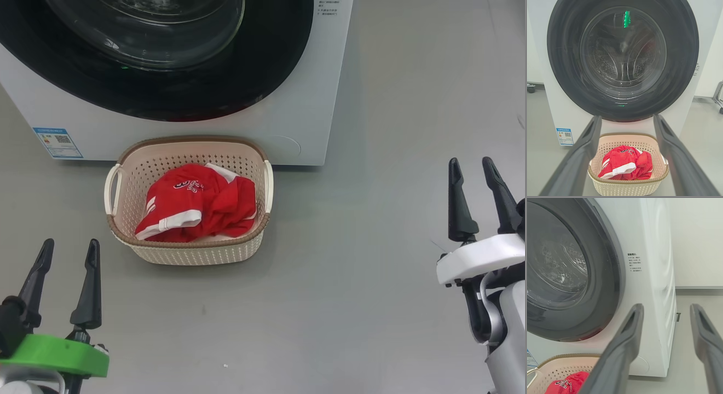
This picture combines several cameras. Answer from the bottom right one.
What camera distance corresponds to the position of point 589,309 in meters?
0.513

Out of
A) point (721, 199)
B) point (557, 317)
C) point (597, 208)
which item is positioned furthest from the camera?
point (721, 199)

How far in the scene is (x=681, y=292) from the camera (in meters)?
1.249

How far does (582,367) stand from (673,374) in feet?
1.102

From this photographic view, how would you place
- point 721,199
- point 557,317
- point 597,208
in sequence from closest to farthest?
1. point 597,208
2. point 557,317
3. point 721,199

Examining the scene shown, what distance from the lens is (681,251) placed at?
100.2cm

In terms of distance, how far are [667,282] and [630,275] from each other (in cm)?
20.7

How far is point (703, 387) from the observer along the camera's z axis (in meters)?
0.552

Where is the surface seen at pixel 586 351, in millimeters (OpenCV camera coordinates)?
(-134, 200, 652)

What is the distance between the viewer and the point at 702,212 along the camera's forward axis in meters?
0.867

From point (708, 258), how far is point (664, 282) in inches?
21.52

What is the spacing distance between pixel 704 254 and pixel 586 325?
0.773 meters

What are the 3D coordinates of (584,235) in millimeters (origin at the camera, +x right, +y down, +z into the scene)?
(-86, -130, 420)

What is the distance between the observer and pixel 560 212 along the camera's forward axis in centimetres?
42.3

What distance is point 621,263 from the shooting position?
0.443m

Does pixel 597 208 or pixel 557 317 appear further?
pixel 557 317

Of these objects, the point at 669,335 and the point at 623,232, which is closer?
the point at 623,232

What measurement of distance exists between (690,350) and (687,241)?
0.594 m

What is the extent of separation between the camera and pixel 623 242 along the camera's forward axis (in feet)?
1.424

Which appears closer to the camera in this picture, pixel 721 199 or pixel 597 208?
pixel 597 208

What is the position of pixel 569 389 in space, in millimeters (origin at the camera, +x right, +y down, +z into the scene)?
(-157, 265, 518)

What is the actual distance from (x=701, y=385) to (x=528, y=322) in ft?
1.994

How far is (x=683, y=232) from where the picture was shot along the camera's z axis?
3.115 ft
